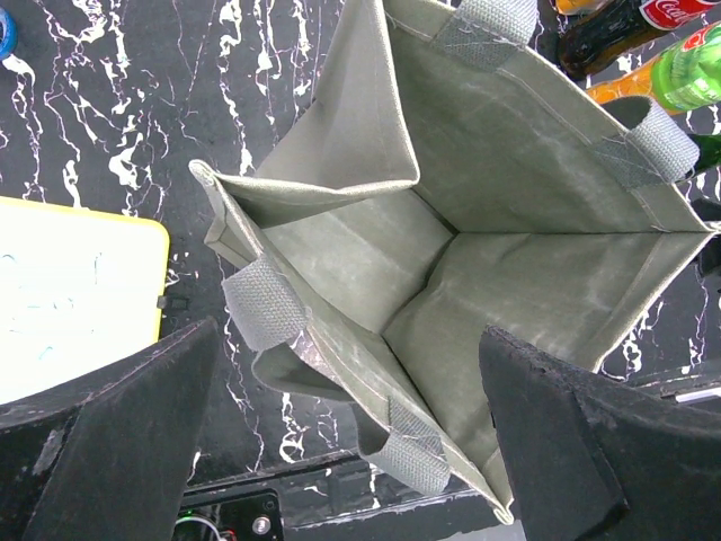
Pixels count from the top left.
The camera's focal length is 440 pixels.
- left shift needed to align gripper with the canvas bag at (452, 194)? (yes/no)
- no
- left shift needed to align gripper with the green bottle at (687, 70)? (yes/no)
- no
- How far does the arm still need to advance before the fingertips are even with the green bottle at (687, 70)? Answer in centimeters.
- approximately 30.5 centimeters
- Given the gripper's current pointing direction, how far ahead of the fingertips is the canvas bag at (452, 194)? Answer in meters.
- approximately 0.267 meters
